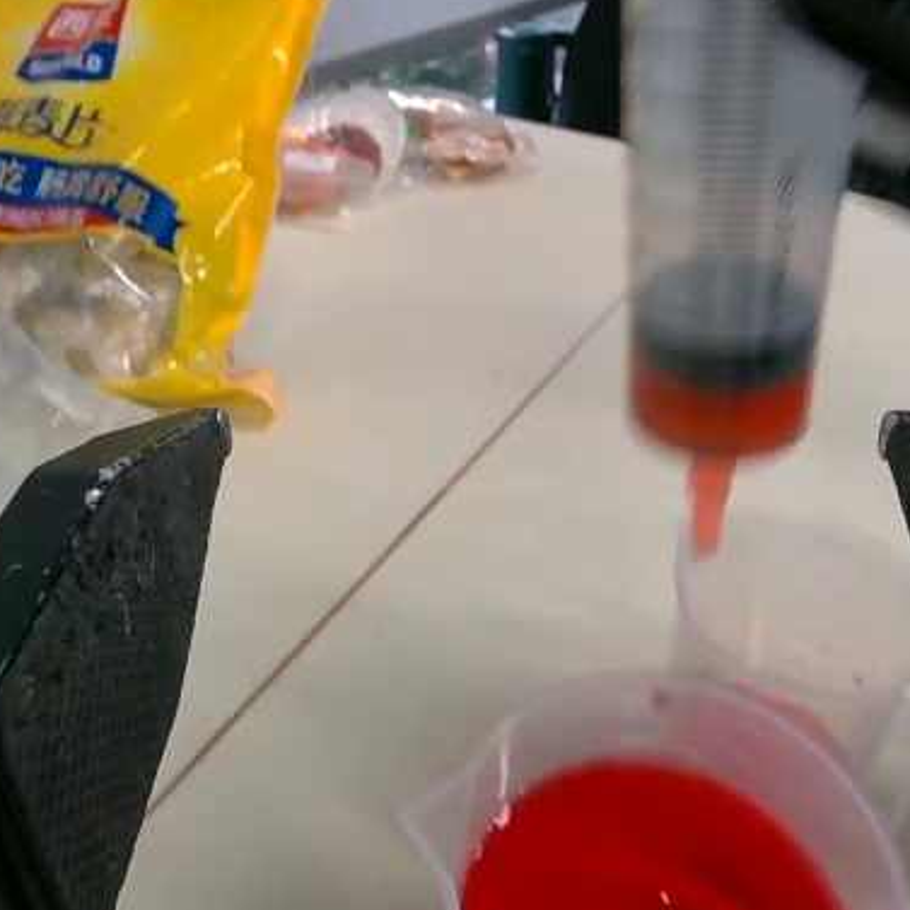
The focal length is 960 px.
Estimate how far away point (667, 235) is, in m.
0.19
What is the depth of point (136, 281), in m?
0.45
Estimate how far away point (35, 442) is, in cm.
40.5
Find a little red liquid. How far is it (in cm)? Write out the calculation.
Location: (619, 853)
Edges: (479, 855), (807, 855)
Apparent span = 807 - 479 = 328 px
Physical span: about 7.5 cm
Distance from the camera = focal length * physical span / apparent span = 960 * 7.5 / 328 = 22.0 cm
